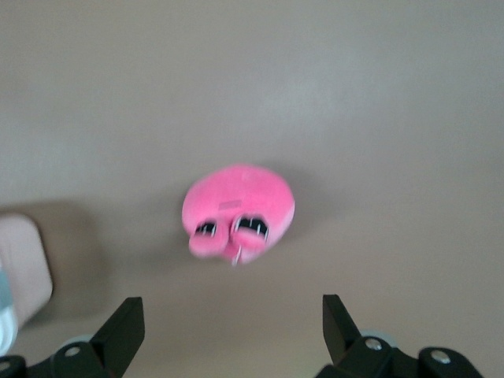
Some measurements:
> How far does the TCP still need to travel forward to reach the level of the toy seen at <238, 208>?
The gripper's remaining advance to be level with the toy seen at <238, 208> is 11.5 inches.
